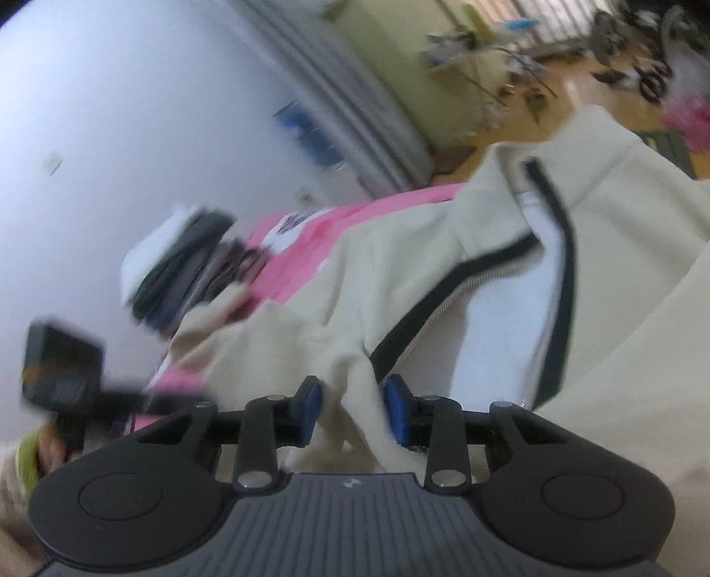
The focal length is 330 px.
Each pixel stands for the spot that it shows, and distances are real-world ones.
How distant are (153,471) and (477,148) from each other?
167.8 cm

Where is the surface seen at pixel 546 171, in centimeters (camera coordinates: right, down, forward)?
(14.7, -10.3, 20.8)

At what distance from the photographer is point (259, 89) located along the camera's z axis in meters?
1.222

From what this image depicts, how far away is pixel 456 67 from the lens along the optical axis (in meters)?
1.367

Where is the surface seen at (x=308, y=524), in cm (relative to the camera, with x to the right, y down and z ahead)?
(-0.8, 3.6, 4.6)

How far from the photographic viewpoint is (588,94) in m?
1.080

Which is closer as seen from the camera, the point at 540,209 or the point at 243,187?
the point at 540,209

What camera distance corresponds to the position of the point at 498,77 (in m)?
1.617

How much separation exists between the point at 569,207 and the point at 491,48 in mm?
1416

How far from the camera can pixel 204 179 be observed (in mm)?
1225

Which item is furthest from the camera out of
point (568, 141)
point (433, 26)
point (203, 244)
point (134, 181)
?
point (433, 26)

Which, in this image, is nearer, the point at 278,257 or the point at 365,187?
the point at 278,257

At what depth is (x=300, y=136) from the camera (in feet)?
4.327

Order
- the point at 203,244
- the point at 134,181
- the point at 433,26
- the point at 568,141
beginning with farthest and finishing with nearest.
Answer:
the point at 433,26
the point at 134,181
the point at 203,244
the point at 568,141

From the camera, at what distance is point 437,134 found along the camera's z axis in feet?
4.822

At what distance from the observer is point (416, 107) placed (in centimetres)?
138.4

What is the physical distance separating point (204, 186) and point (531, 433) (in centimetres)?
144.9

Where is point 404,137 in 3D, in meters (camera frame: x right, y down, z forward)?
(0.221, -0.763, 1.347)

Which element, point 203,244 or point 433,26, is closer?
point 203,244

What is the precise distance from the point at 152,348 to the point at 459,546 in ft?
4.959

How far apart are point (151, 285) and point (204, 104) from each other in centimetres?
109.6

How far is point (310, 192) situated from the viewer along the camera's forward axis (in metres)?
1.484

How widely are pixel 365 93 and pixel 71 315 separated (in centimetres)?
158.7
